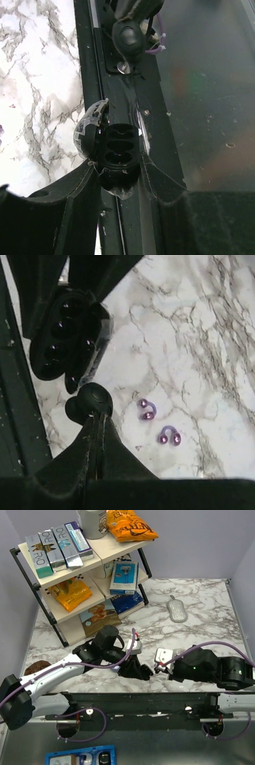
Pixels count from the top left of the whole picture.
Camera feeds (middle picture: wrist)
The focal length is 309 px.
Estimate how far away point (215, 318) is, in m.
0.45
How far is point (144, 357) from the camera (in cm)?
41.6
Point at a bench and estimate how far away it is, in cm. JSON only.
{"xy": [228, 348], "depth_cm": 45.0}
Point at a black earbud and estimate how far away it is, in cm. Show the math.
Location: (89, 401)
Opposite edges: (66, 411), (110, 395)
Size in the image = sqrt((110 - 66)**2 + (411 - 395)**2) = 47 px
Physical size ~ 2.4 cm
Distance = focal length * physical size / size in the image = 309 * 2.4 / 47 = 15.8 cm
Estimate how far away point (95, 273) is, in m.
0.18
